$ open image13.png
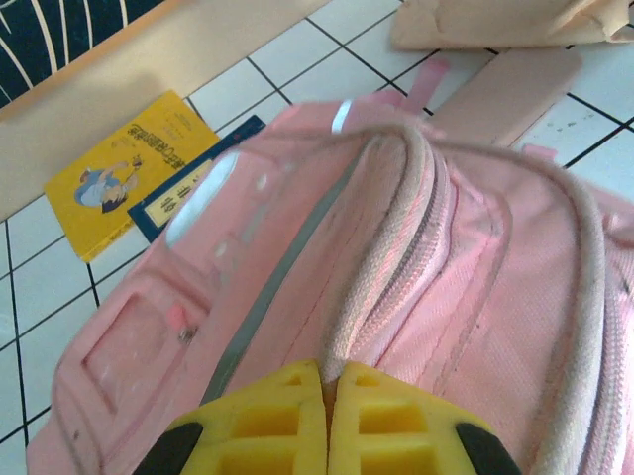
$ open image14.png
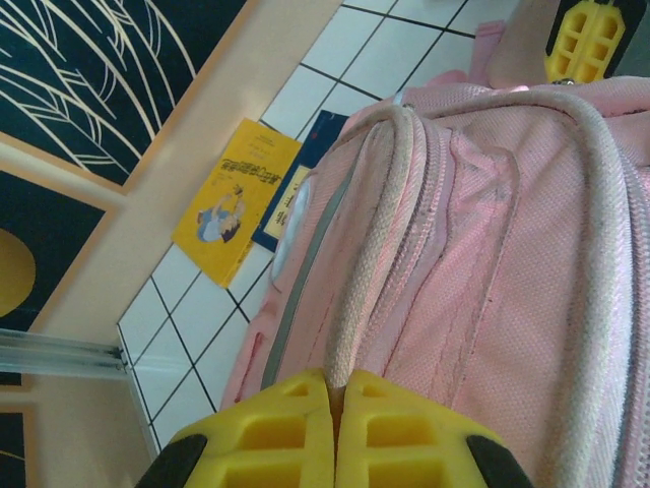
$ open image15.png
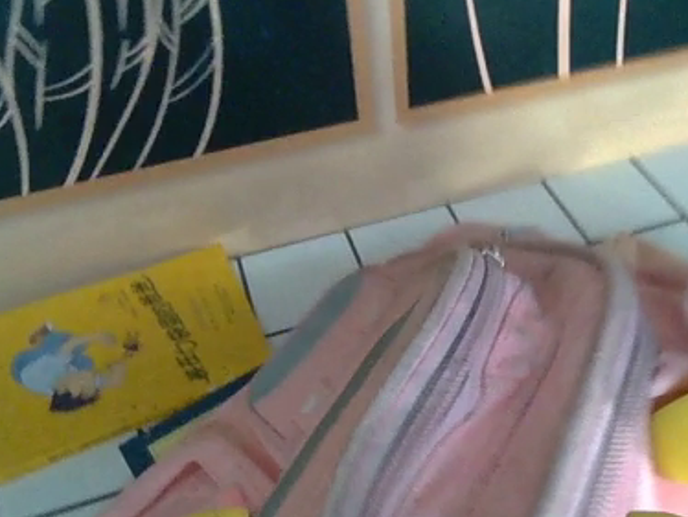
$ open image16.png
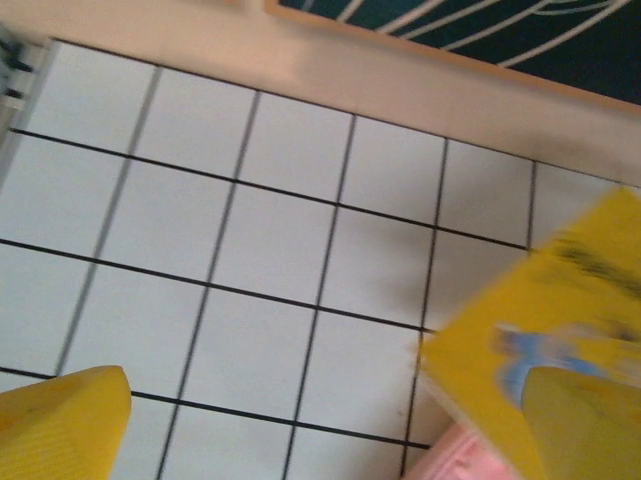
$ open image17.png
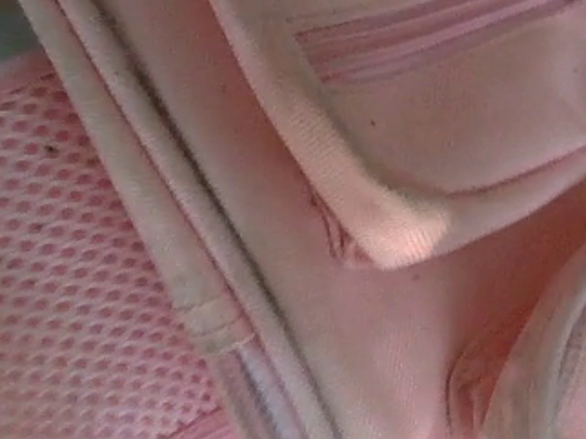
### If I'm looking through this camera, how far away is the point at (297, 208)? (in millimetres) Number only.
122

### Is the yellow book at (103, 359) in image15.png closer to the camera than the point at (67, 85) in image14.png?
no

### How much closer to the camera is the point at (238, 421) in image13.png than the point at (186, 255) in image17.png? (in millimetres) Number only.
47

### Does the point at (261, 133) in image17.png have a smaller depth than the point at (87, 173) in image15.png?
yes

